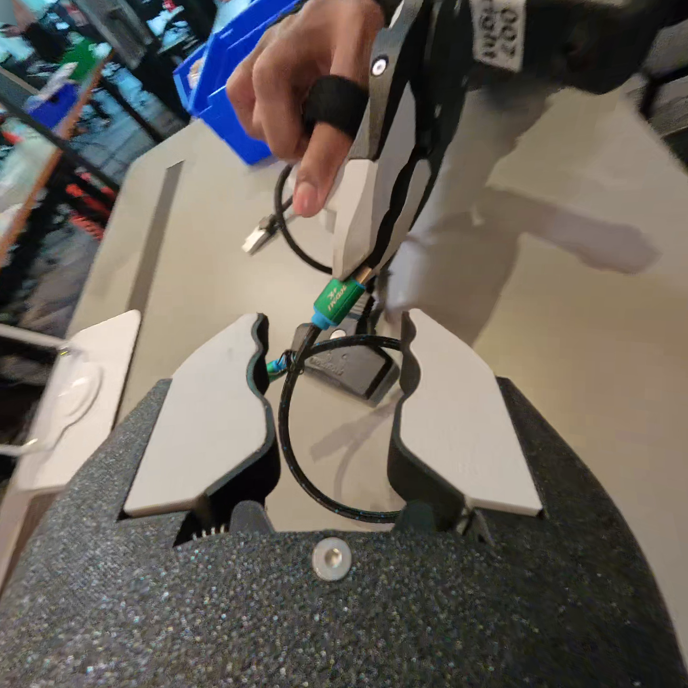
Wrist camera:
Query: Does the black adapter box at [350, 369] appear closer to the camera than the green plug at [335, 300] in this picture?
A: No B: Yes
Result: A: No
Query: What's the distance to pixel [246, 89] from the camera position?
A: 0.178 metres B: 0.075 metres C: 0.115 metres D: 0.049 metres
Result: A: 0.178 metres
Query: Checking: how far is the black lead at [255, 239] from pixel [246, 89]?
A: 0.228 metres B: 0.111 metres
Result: A: 0.228 metres
